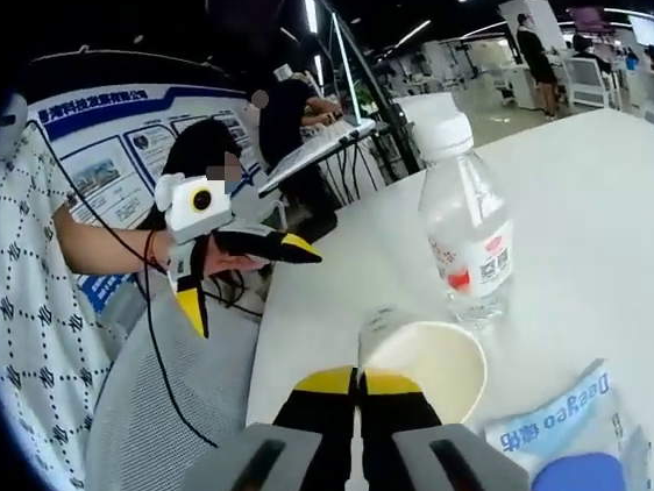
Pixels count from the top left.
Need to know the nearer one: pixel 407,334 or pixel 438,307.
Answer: pixel 407,334
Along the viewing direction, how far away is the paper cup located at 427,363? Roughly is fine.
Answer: 4 inches
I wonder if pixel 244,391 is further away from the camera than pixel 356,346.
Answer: yes
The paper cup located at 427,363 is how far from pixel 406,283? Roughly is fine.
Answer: 8 inches
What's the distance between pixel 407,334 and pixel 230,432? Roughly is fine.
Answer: 11 inches
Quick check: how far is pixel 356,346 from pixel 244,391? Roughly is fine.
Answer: 7 inches
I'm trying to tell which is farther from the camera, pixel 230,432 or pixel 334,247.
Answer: pixel 334,247
